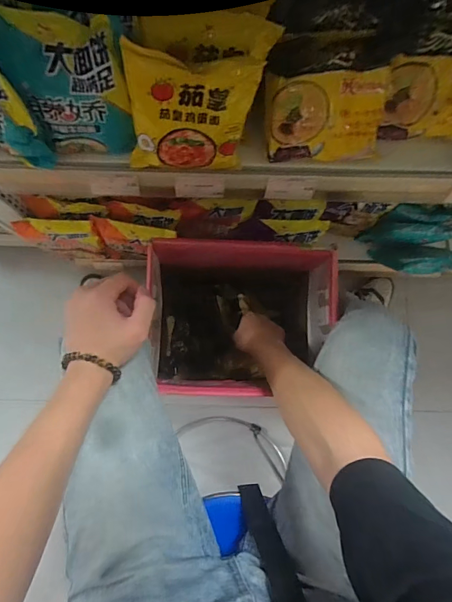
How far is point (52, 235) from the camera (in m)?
0.74
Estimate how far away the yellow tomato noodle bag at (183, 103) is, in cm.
44.3
